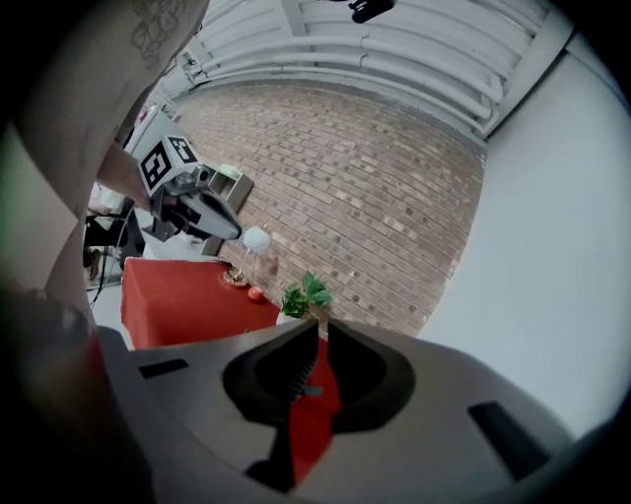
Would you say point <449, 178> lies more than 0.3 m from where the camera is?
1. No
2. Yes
2. Yes
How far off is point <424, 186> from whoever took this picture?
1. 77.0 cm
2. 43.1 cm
1. 77.0 cm
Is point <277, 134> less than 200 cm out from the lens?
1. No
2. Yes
2. Yes
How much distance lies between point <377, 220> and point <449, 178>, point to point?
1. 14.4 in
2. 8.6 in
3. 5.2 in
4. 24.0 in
4. 24.0 in
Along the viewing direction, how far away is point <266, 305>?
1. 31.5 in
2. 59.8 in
1. 31.5 in
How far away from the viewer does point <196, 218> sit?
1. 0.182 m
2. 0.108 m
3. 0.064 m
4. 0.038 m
1. 0.182 m
